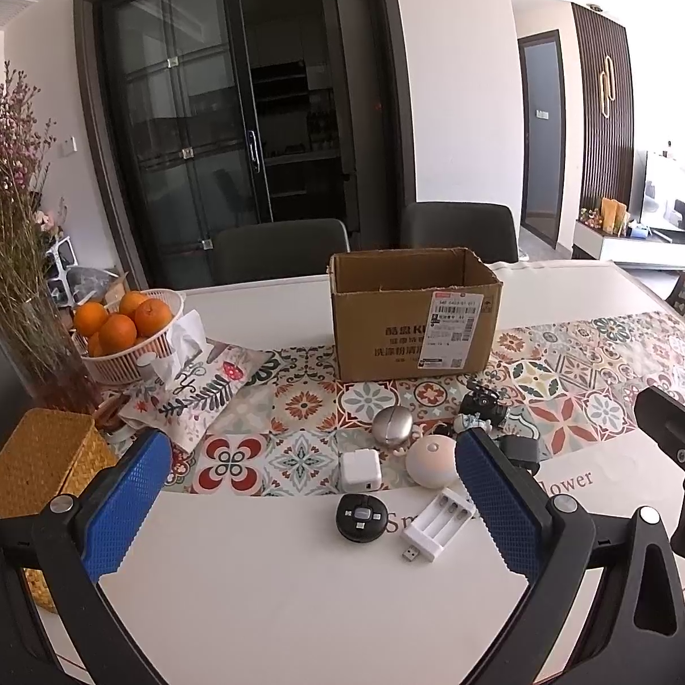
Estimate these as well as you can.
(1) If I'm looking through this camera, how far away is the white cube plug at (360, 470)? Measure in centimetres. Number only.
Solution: 37.0
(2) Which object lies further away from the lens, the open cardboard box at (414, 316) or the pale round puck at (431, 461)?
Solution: open cardboard box
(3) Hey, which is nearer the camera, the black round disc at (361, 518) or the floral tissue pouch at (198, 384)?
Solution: black round disc
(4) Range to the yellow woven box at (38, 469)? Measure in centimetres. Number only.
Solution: 31.1
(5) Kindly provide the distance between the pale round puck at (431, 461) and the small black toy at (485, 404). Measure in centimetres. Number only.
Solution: 12.3
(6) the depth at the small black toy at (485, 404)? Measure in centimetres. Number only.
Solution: 42.0
